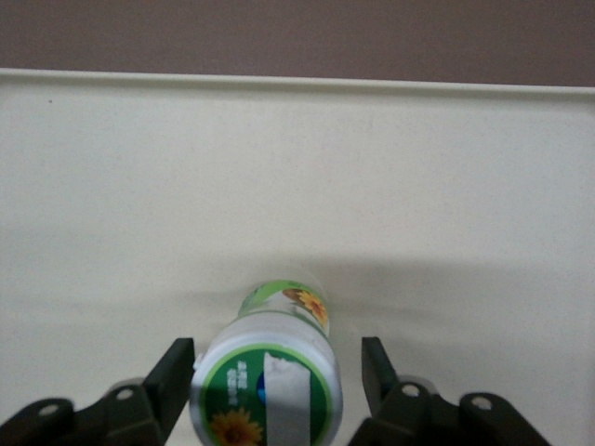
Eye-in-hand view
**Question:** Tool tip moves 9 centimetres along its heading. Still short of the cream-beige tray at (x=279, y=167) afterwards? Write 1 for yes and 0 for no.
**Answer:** 0

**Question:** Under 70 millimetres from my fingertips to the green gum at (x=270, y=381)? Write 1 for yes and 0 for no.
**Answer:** 1

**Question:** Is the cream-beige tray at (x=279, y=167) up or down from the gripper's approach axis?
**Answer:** up

